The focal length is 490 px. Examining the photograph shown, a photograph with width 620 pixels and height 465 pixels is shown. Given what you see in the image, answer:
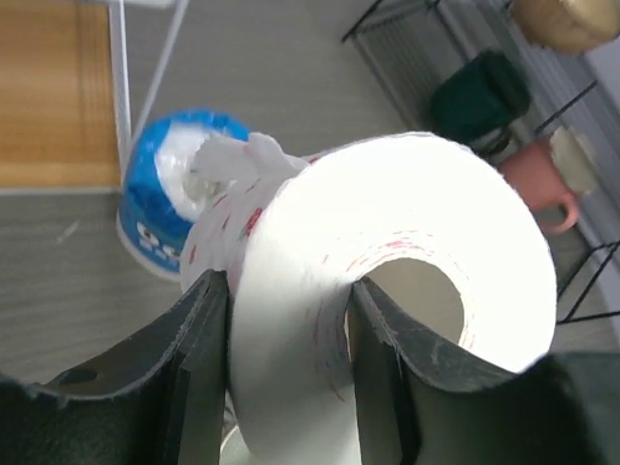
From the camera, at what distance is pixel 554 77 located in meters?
0.769

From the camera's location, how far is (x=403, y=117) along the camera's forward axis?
0.613 metres

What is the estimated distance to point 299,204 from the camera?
13.0 centimetres

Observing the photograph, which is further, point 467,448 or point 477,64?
point 477,64

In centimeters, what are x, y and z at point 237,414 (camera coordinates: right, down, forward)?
(-2.0, 4.9, 13.1)

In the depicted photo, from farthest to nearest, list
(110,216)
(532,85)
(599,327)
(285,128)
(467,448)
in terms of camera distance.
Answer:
(532,85) > (599,327) > (285,128) > (110,216) > (467,448)

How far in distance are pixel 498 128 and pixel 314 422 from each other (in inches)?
20.38

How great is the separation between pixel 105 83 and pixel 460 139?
0.408 meters

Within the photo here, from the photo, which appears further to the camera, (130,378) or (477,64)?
(477,64)

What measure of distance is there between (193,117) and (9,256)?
18.5 centimetres

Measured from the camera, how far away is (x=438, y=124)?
60.7 centimetres

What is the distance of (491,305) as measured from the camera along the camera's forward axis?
157 mm

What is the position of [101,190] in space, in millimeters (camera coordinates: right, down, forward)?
(-182, -36, 421)

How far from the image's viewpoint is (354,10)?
633 millimetres

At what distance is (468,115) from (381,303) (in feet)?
1.676

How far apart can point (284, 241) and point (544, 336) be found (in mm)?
95

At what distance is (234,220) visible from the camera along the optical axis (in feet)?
0.510

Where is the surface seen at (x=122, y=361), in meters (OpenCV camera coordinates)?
(-0.031, 0.021, 0.081)

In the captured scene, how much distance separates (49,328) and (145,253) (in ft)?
0.309

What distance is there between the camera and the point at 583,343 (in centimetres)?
63.9

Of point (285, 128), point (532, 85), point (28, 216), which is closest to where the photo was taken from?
point (28, 216)

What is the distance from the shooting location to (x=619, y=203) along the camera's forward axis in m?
0.687

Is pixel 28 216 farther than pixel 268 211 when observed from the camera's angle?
Yes
